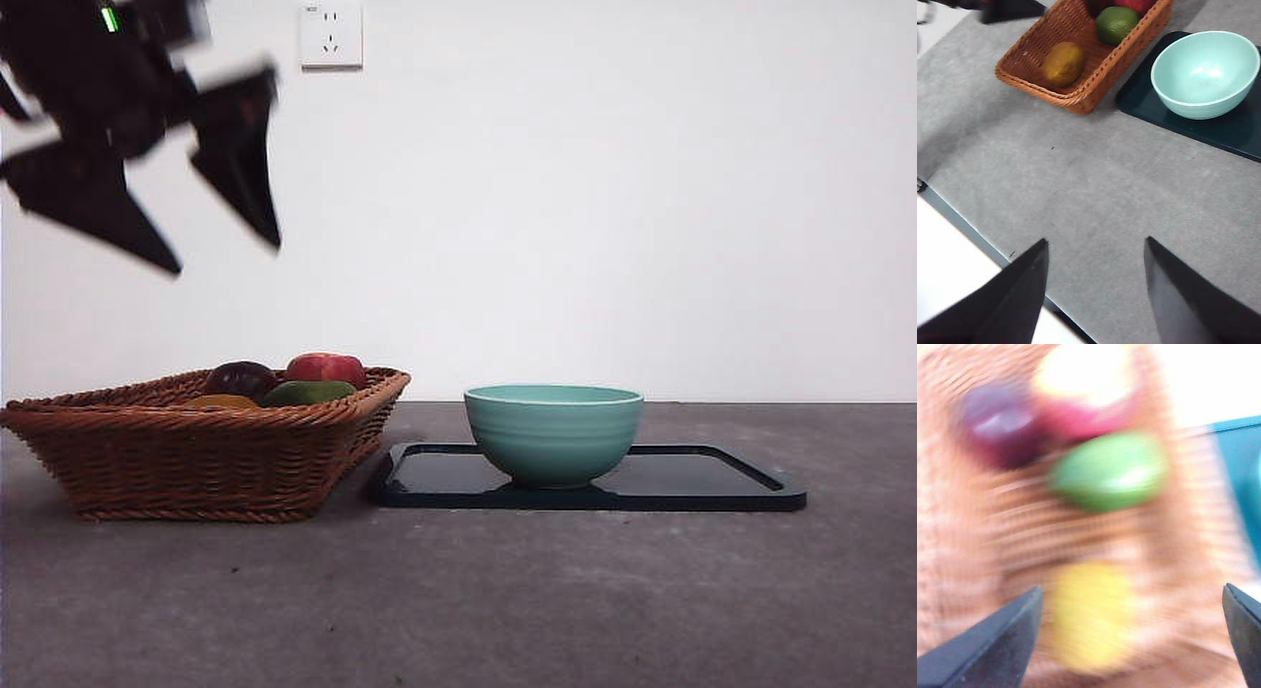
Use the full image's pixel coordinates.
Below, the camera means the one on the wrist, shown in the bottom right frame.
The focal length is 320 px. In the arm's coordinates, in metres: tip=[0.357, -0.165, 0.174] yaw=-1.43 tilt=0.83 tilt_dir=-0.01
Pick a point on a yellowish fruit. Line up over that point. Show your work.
Yellowish fruit: pixel (1091, 613)
Going straight down, the gripper lands at: (1112, 629)
Offset right in the picture ≈ -0.014 m
Offset up in the picture ≈ 0.008 m
Picture right, in the arm's axes = (cos(yaw), sin(yaw)) = (cos(-1.43), sin(-1.43)) = (0.140, -0.990)
Picture up, in the arm's axes = (-sin(yaw), cos(yaw)) = (0.990, 0.140)
Move = offset right × picture right + offset up × picture up = -0.014 × (0.140, -0.990) + 0.008 × (0.990, 0.140) = (0.006, 0.015) m
Goal = tip + move = (0.357, -0.165) + (0.006, 0.015) = (0.363, -0.150) m
Distance to move = √(0.006² + 0.015²) = 0.016 m
Lined up before moving (within 0.02 m)? 0.016 < 0.02, so yes
